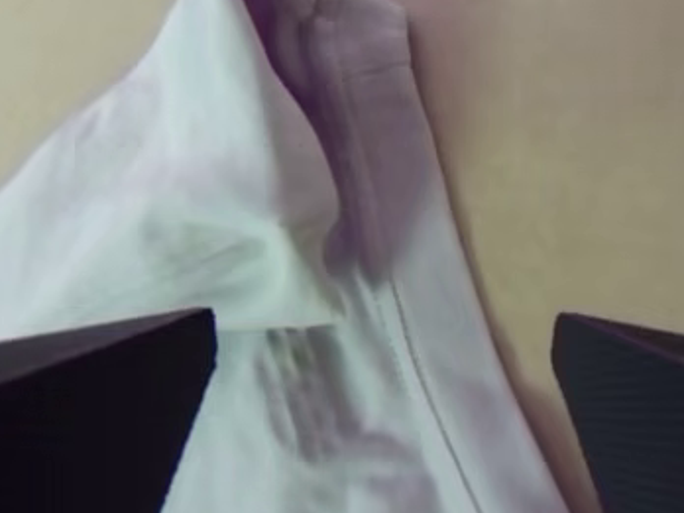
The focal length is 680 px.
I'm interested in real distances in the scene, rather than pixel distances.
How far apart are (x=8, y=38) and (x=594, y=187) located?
0.303 m

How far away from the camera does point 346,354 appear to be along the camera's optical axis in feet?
0.600

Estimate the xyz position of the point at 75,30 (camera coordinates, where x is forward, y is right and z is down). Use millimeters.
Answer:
(283, -125, -100)

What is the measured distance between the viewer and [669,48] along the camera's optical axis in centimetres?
15.5

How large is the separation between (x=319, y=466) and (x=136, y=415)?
0.100 m

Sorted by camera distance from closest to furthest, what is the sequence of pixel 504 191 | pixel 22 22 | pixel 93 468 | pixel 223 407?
1. pixel 93 468
2. pixel 504 191
3. pixel 223 407
4. pixel 22 22

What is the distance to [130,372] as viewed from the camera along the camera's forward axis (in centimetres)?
8.8

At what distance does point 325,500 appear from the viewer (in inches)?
6.97

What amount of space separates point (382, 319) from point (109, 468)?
0.106m

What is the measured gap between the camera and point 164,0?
10.03 inches

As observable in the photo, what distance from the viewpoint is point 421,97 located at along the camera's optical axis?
0.188 meters

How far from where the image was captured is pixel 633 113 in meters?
0.157

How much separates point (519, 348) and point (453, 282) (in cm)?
2.5

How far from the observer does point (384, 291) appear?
18.1 cm

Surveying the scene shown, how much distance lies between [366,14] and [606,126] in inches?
3.15

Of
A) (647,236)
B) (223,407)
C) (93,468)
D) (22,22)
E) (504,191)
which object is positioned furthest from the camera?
(22,22)

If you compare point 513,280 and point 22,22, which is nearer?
point 513,280

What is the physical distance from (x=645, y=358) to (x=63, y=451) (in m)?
0.073

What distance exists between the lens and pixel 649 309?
0.147 meters

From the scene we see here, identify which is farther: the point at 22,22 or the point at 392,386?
the point at 22,22

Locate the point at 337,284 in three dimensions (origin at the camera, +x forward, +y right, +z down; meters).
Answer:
(0.183, -0.001, 0.007)

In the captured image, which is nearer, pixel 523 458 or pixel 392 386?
pixel 523 458

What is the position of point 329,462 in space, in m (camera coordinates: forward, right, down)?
(0.179, -0.004, 0.057)
